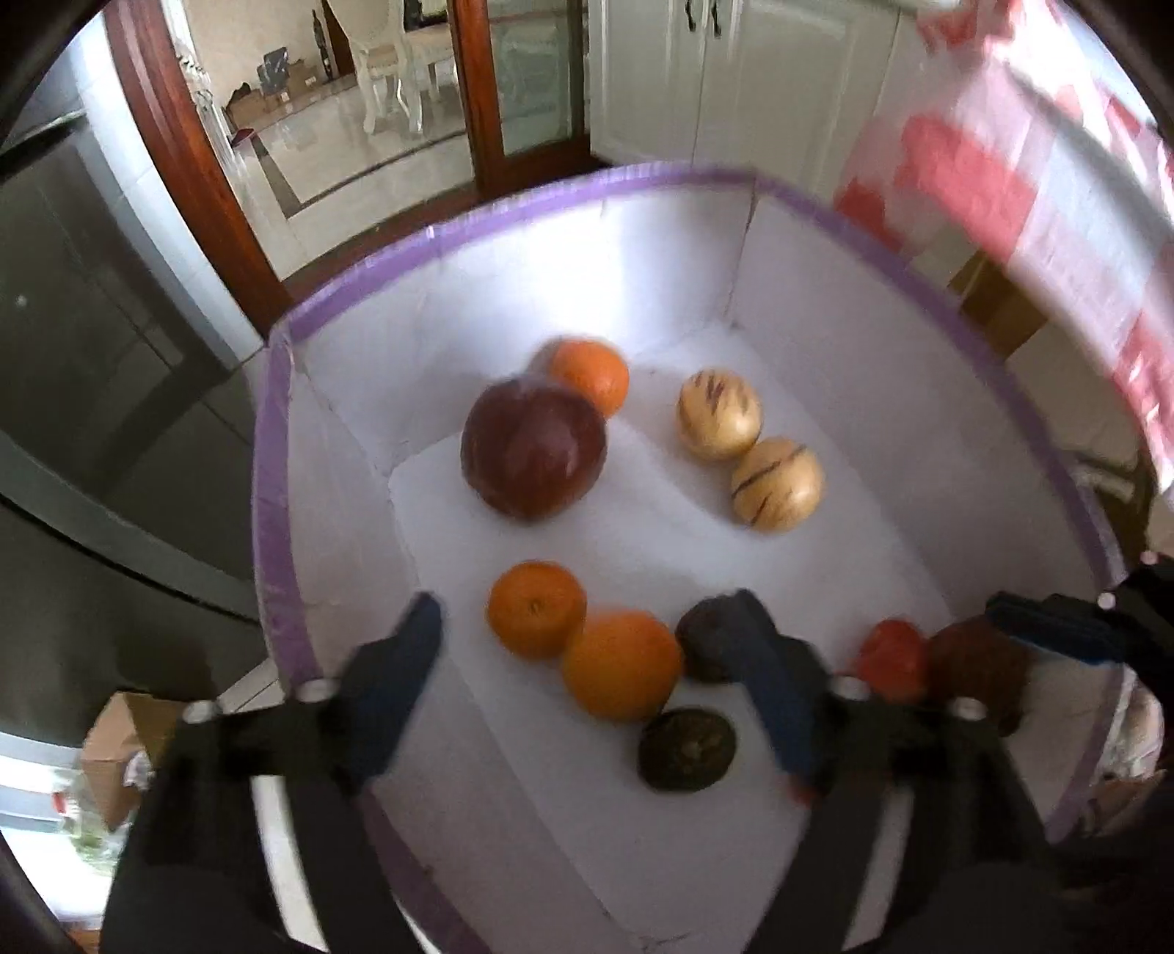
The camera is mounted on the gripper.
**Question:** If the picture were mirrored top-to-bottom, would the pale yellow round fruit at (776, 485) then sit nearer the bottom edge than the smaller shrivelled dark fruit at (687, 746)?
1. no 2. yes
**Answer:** 2

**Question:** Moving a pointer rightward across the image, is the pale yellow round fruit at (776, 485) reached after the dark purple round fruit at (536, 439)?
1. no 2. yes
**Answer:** 2

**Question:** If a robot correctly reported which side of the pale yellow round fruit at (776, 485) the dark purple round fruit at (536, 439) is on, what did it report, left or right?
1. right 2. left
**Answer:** 2

